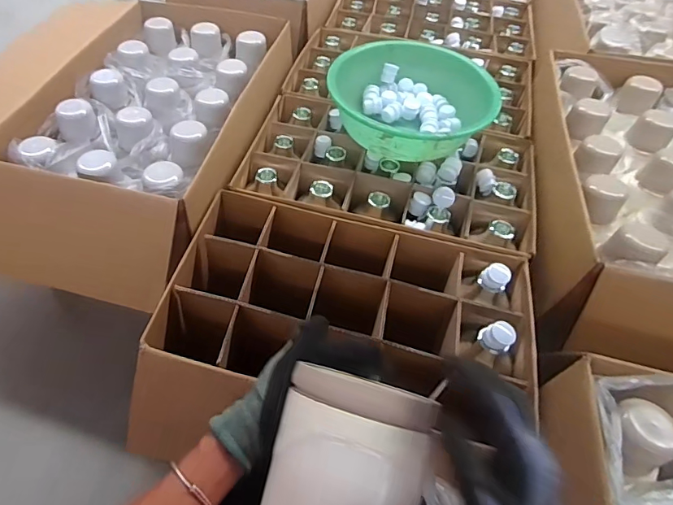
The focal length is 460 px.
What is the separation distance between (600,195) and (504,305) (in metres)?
0.31

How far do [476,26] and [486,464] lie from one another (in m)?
1.46

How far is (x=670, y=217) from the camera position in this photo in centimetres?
94.5

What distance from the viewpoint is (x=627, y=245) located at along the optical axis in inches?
34.29

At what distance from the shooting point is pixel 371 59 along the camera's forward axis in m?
1.08

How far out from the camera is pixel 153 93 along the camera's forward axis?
1013 mm

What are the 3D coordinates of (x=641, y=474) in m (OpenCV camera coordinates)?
(0.400, 0.297, 0.668)

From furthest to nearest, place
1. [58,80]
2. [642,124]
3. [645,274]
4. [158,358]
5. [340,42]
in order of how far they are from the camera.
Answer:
[340,42], [642,124], [58,80], [645,274], [158,358]

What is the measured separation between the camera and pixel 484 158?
1099mm

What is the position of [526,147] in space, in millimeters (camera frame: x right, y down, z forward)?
(421, -238, 1114)

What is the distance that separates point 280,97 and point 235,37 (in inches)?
9.84

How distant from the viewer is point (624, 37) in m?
1.31

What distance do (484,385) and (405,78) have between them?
3.101ft

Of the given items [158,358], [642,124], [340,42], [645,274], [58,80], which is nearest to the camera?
[158,358]

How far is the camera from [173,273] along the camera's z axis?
29.97 inches

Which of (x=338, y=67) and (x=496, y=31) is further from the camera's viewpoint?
(x=496, y=31)

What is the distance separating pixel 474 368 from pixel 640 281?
580mm

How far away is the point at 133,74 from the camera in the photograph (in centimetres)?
107.7

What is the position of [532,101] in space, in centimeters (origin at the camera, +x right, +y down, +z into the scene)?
(47.8, -37.6, 122.6)

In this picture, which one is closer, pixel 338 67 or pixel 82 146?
pixel 82 146

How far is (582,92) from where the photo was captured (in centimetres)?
123.5

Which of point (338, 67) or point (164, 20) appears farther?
point (164, 20)

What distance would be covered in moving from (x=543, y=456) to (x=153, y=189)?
722 millimetres
